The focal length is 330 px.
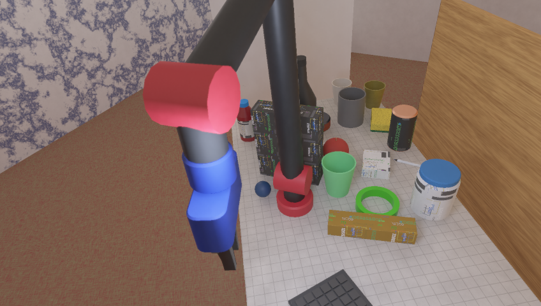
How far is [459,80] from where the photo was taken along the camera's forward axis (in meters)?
1.049

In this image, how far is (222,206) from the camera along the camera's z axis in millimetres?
382

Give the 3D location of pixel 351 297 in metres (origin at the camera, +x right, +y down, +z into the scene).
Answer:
(0.152, 0.272, 0.626)

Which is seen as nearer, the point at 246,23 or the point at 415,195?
the point at 246,23

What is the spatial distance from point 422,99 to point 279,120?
86.5 centimetres

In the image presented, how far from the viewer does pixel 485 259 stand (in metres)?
0.676

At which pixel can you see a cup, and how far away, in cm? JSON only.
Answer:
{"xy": [338, 180], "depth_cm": 79.4}

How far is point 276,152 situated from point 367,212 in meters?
0.269

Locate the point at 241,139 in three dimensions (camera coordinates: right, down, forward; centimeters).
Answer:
(-9.4, -4.4, 107.6)

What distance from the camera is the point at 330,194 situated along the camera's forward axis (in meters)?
0.847

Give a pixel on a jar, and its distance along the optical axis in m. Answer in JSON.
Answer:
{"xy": [435, 189], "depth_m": 0.700}

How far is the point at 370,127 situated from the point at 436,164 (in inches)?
13.81

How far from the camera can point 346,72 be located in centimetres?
148.0

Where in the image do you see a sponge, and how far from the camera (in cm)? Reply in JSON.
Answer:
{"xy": [380, 120], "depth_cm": 103.5}

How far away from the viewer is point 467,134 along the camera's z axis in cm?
105.3

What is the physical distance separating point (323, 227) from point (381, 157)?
0.268 metres

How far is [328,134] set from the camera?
1.055m

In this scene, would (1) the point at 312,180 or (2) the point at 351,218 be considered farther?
(1) the point at 312,180

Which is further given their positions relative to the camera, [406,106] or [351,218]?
[406,106]

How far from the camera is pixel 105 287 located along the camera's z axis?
1725 mm
